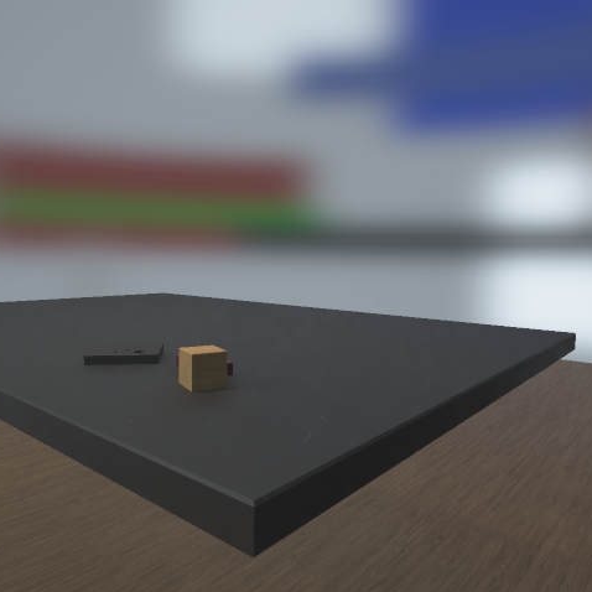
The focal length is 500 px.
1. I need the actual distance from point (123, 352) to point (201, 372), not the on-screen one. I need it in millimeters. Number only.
159
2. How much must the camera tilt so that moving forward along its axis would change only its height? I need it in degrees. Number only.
85
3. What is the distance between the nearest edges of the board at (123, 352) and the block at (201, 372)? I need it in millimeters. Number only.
92
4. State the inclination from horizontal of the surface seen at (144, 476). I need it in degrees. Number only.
90
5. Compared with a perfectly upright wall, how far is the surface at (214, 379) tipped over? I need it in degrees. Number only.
0
